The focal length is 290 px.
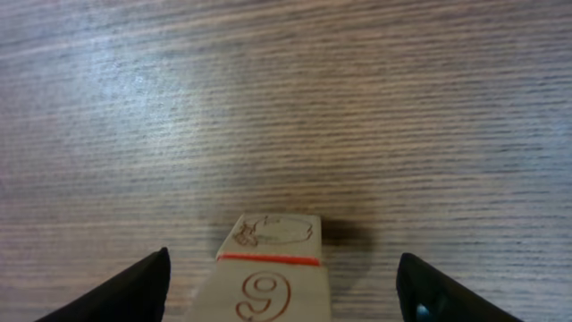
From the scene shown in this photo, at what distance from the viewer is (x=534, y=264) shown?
3.99 inches

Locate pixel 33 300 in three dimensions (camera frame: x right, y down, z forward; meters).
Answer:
(-0.115, 0.064, 0.132)

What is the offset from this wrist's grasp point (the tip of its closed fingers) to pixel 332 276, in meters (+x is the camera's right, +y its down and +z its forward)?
(0.019, 0.010, 0.017)

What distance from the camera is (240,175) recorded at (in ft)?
0.35

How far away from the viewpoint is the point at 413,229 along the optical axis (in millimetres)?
104

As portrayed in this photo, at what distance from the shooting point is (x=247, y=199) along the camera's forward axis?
10.9 centimetres

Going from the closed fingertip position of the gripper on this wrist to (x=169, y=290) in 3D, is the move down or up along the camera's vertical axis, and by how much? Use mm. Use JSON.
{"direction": "down", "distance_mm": 20}

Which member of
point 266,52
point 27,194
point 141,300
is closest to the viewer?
point 141,300

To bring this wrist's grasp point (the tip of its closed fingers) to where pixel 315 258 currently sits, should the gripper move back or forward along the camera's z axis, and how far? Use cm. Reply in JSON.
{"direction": "back", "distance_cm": 1.7}

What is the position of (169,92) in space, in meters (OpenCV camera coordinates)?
(-0.041, -0.024, 0.104)

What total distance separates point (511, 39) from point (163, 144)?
0.12 m

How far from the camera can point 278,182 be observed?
106mm

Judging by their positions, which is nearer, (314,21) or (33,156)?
(314,21)

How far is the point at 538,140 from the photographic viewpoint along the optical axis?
0.306 ft

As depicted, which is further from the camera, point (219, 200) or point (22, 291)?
point (22, 291)

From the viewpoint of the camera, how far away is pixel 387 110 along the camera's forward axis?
9.7 centimetres

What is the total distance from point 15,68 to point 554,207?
7.90 inches

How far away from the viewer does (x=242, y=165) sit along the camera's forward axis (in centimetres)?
10.7

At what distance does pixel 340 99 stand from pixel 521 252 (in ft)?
0.27

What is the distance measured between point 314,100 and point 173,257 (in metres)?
0.08

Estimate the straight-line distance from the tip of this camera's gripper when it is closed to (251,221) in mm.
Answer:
19

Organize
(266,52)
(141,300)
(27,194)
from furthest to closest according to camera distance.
1. (27,194)
2. (266,52)
3. (141,300)

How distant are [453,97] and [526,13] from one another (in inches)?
1.20

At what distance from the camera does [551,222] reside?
9.8 centimetres

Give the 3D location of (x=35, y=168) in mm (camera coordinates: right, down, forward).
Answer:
(-102, 4, 118)

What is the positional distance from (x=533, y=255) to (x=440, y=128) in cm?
5.7

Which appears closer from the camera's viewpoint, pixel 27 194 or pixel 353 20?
pixel 353 20
